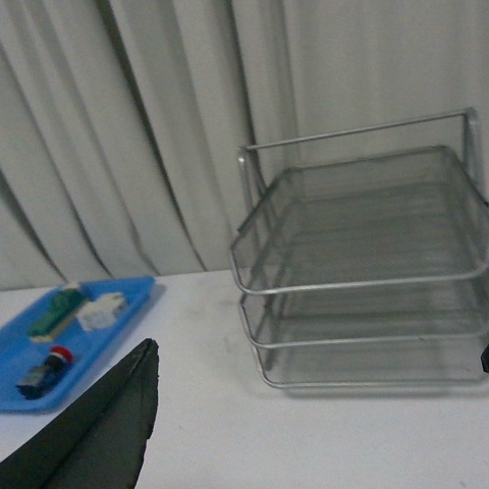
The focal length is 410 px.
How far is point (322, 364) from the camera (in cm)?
52.6
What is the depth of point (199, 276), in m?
0.826
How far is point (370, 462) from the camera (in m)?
0.392
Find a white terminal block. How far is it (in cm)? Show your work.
Position in the image: (101, 313)
Opposite edges: (80, 324), (124, 299)
Apparent size = sqrt((124 - 80)^2 + (324 - 299)^2) = 51 px
Physical size: about 8.8 cm
Depth = focal length * physical size / apparent size = 410 * 8.8 / 51 = 70.7 cm
